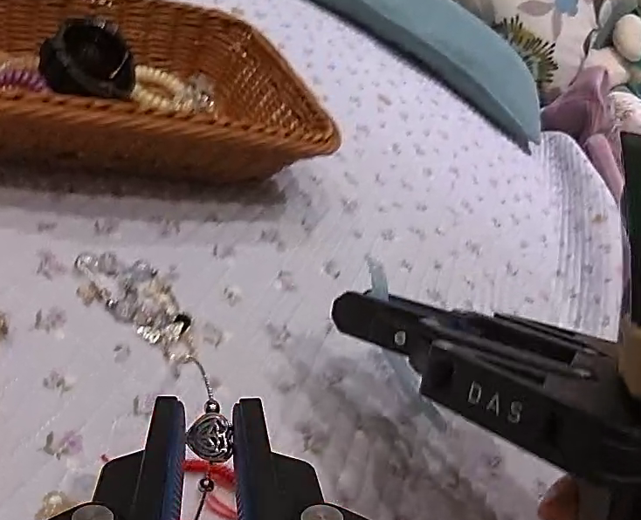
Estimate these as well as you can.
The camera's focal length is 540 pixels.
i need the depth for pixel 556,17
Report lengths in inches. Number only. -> 36.2
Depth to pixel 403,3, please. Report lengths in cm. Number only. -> 81.5
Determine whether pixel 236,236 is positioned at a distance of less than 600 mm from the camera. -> yes
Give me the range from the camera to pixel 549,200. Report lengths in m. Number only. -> 0.728
